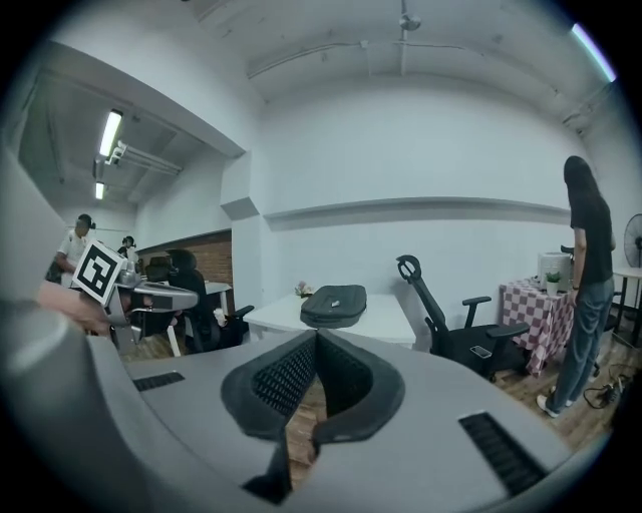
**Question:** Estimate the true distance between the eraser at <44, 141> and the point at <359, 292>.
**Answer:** can't see any eraser

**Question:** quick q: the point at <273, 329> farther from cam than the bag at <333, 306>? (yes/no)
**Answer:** no

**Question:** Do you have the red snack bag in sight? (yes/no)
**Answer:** no

